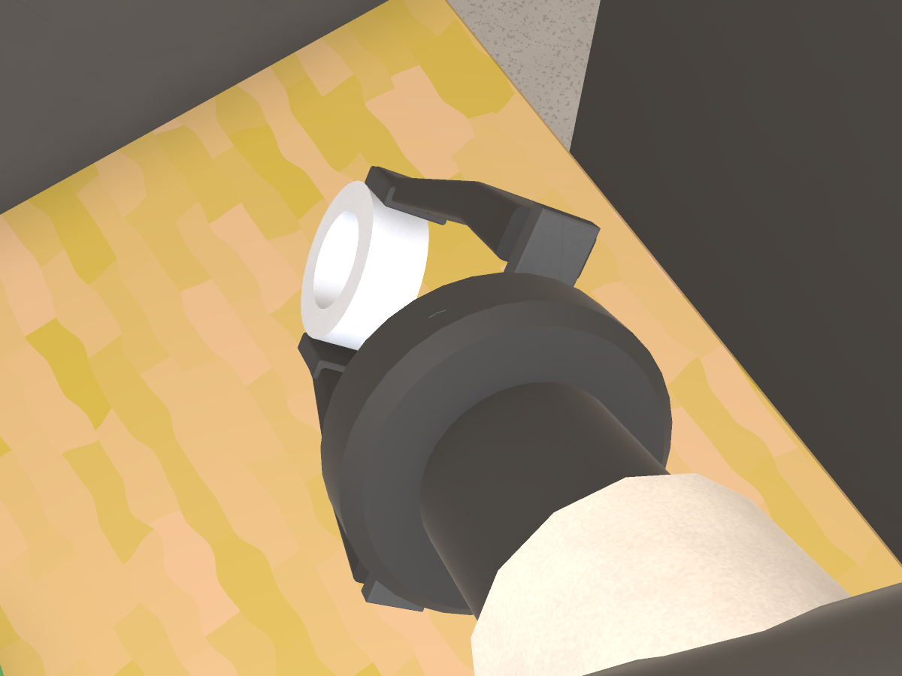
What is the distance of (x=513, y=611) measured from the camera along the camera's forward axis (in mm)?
212

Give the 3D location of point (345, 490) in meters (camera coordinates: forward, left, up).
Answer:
(0.272, 0.023, -0.033)

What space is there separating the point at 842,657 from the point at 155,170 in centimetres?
57.4

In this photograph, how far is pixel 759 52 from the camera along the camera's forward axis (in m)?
0.784

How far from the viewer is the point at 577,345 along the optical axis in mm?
273

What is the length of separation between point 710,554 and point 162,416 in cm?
47.0

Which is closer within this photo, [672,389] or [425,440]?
[425,440]

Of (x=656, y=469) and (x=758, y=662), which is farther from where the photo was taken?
(x=656, y=469)

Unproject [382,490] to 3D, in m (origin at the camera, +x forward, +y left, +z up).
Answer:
(0.272, 0.015, -0.033)

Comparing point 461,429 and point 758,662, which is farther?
point 461,429

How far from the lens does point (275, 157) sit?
68.5 cm

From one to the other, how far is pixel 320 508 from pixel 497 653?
0.408 metres

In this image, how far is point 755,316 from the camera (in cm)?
99.1

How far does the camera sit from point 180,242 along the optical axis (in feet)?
2.184

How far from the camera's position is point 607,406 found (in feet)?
0.927

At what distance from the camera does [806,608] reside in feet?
0.619

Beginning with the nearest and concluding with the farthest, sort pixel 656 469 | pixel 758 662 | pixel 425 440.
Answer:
pixel 758 662, pixel 656 469, pixel 425 440

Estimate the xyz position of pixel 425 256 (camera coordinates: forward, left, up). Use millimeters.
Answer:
(378, 8, 25)

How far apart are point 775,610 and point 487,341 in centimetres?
9.7

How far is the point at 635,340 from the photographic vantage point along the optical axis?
0.282m

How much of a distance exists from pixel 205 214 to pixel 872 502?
59.7cm

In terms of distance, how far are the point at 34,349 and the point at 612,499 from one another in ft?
1.608

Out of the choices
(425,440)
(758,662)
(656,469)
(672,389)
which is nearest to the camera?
(758,662)
